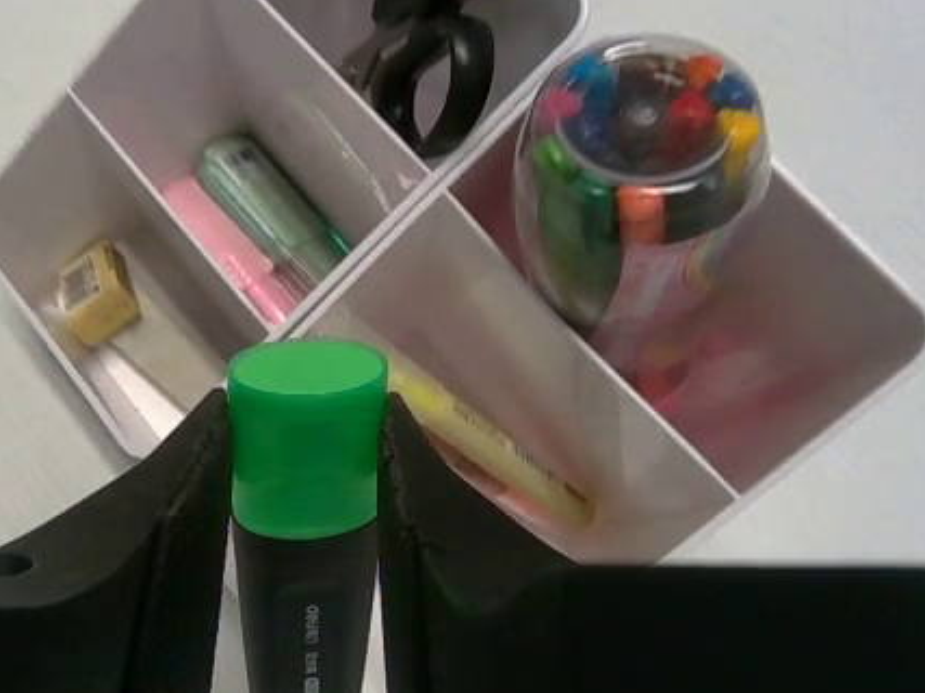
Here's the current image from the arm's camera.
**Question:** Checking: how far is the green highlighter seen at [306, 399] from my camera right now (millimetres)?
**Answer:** 130 mm.

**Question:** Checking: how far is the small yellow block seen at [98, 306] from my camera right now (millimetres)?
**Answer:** 280 mm.

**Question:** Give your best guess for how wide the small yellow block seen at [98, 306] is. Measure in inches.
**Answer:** 1.0 in.

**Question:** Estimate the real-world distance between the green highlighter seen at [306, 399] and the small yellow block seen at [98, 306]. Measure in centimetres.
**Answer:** 16.9 cm.

